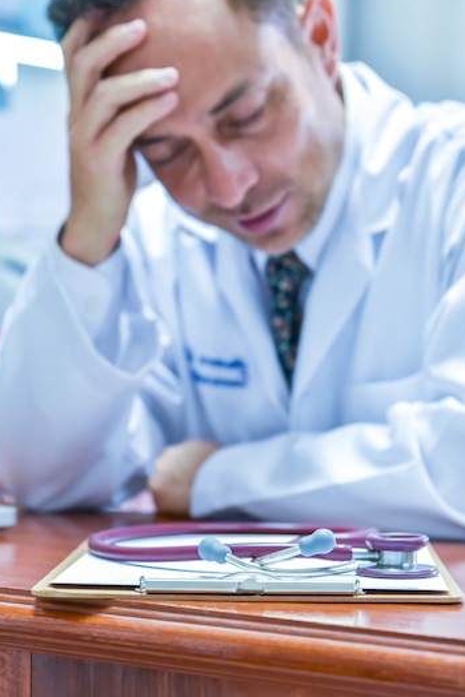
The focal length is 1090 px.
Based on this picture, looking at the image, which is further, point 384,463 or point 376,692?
point 384,463

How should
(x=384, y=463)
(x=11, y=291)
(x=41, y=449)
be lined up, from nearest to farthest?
(x=384, y=463), (x=41, y=449), (x=11, y=291)

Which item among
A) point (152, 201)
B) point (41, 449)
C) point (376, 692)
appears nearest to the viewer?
point (376, 692)

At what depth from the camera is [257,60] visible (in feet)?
3.67

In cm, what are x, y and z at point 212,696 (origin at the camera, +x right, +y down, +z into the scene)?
(-1, 19, 58)

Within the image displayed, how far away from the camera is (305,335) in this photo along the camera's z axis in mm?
1175

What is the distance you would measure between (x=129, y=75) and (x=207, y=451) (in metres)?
0.40

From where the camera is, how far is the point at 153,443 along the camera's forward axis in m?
1.35

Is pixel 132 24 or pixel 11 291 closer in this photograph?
pixel 132 24

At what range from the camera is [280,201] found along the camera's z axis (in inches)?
46.2

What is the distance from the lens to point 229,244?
1.31 meters

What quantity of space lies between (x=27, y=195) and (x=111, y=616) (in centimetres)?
139

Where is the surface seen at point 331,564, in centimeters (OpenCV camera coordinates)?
(6, 13, 67)

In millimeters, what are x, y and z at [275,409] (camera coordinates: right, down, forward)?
(48, 69, 1231)

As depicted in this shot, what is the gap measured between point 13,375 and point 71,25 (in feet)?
1.25

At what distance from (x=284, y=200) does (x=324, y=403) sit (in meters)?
0.22

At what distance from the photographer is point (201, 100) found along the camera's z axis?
3.57 ft

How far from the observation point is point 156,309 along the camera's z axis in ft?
4.47

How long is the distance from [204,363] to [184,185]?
0.23 metres

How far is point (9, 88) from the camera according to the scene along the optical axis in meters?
1.87

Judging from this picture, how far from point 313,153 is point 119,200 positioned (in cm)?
22

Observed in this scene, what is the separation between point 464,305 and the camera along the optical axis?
101 centimetres

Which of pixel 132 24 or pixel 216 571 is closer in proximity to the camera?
pixel 216 571
